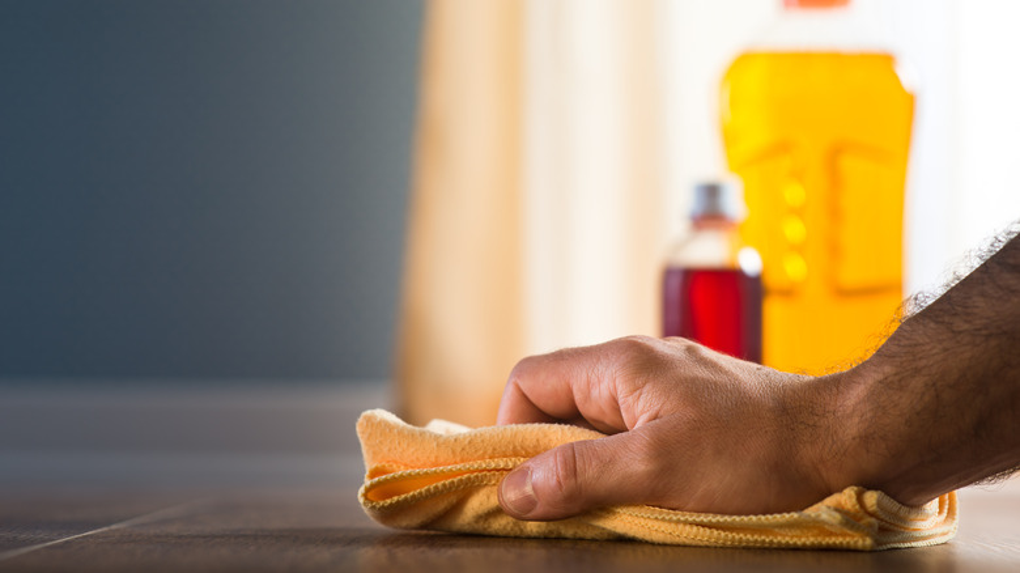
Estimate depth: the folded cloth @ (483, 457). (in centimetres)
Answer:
66.9 centimetres
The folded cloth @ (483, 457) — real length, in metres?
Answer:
0.250 metres
